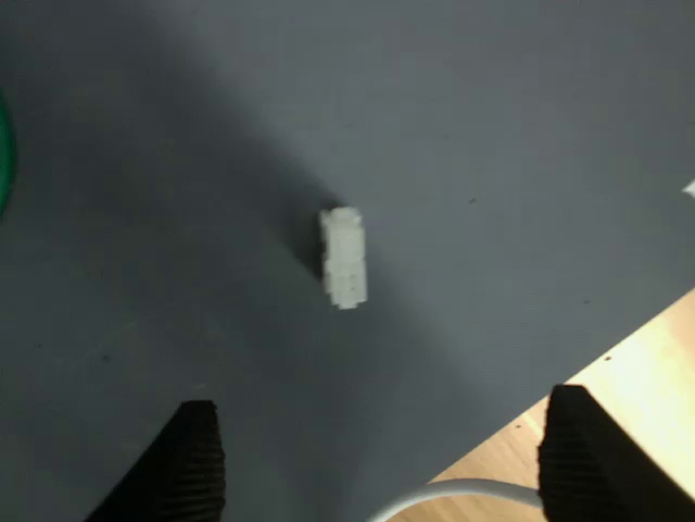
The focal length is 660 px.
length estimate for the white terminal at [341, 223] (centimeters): 3.2
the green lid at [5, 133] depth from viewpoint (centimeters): 19.7
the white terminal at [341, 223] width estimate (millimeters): 13
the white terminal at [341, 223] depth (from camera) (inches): 8.0
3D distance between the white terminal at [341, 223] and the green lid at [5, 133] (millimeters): 103
